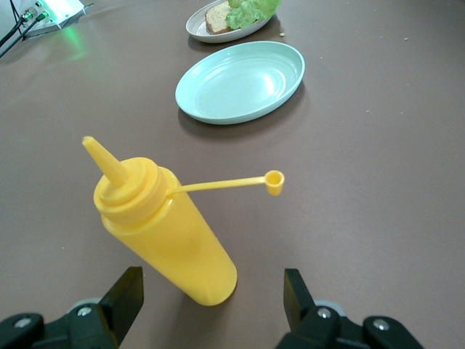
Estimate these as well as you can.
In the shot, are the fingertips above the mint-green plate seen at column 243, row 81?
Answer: no
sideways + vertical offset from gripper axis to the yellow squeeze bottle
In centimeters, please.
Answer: left 2.7 and up 3.5
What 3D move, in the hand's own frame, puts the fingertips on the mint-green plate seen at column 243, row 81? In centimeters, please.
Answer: right 2.7, up 17.5 and forward 30.4
